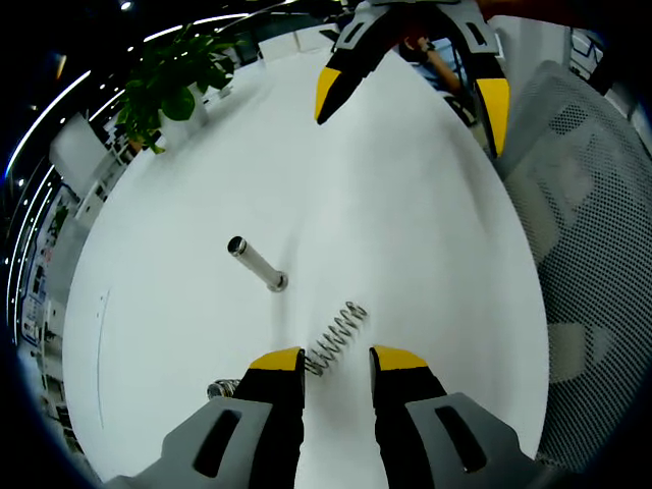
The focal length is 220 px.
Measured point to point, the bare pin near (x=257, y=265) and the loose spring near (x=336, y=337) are 69 millimetres apart.
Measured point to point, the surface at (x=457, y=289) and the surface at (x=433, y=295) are 19 millimetres apart.
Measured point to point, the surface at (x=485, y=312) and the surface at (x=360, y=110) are 301 millimetres apart.
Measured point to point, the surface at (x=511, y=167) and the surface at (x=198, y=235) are 362 millimetres apart.
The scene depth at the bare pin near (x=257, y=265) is 128 millimetres.
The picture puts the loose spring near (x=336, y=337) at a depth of 134 millimetres.
